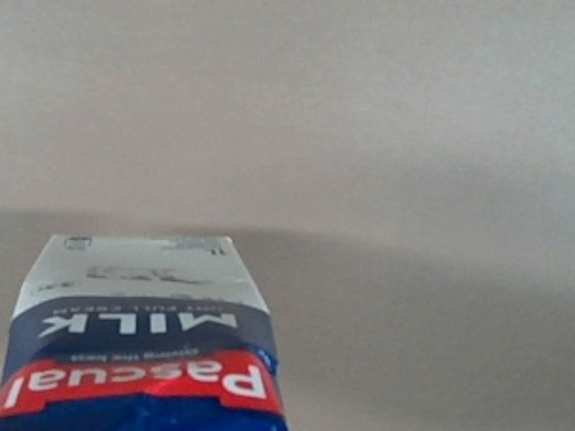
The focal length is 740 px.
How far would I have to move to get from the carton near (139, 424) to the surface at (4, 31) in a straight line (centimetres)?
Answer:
30.9 centimetres
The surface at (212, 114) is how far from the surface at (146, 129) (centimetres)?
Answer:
3.6 centimetres
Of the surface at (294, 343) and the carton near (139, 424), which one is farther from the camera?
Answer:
the surface at (294, 343)
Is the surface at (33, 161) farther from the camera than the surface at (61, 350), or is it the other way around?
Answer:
the surface at (33, 161)
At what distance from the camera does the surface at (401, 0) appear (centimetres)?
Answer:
40.5 centimetres
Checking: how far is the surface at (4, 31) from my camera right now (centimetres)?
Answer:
37.1 centimetres
